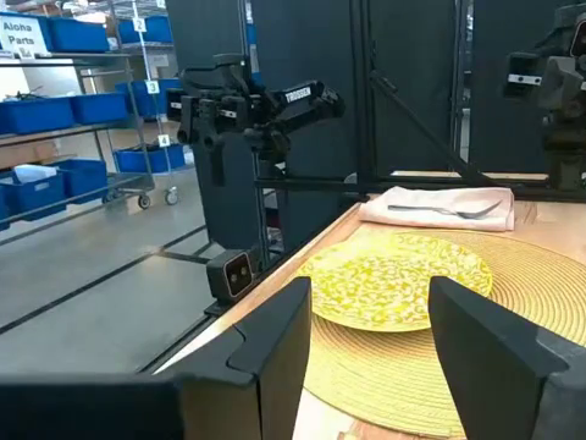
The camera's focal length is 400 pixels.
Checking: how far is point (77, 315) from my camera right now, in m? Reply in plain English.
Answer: About 2.03 meters from the camera.
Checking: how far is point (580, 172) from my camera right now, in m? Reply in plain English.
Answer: About 0.61 meters from the camera.
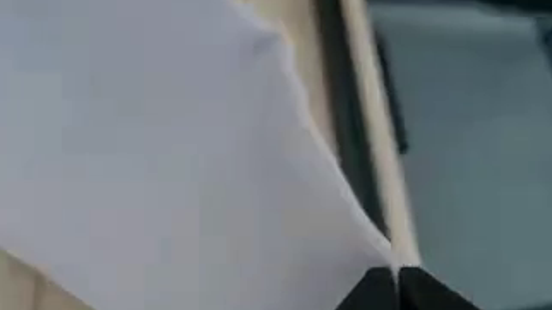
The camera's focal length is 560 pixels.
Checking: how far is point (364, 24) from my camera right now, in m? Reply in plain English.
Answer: About 0.45 meters from the camera.
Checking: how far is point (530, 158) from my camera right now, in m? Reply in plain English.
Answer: About 1.44 meters from the camera.
